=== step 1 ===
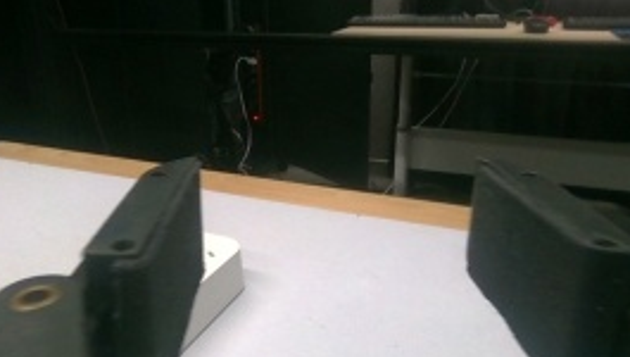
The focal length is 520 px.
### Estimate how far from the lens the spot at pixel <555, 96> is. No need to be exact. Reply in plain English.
The spot at pixel <555, 96> has a depth from the camera of 196 cm.

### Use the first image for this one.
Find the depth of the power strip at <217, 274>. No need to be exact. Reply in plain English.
The power strip at <217, 274> has a depth from the camera of 32 cm.

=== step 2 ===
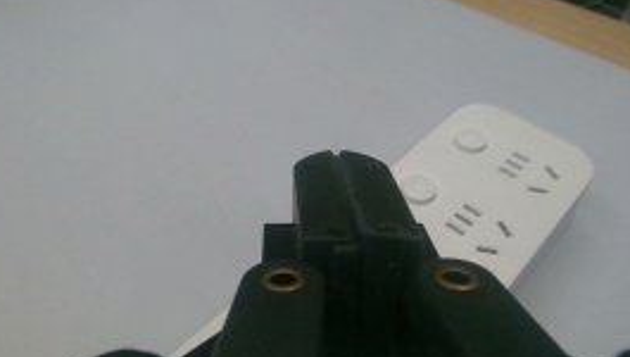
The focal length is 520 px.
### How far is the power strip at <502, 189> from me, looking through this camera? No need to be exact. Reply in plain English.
From where the picture was taken, the power strip at <502, 189> is about 23 cm away.

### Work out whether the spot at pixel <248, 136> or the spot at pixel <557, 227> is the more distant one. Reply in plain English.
Depth comparison of the spot at pixel <248, 136> and the spot at pixel <557, 227>: the farther is the spot at pixel <248, 136>.

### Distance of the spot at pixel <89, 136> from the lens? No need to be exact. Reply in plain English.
The spot at pixel <89, 136> sits 28 cm from the camera.

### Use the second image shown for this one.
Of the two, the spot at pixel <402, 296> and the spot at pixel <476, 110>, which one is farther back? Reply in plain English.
Given the spot at pixel <402, 296> and the spot at pixel <476, 110>, the farther one from the lens is the spot at pixel <476, 110>.

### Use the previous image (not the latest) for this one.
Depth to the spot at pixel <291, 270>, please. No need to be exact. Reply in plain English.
The camera is separated from the spot at pixel <291, 270> by 38 cm.

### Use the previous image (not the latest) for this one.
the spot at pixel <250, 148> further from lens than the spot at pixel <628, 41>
Yes

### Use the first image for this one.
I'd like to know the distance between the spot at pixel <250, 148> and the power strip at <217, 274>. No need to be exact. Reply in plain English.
The segment joining the spot at pixel <250, 148> and the power strip at <217, 274> has a length of 195 cm.

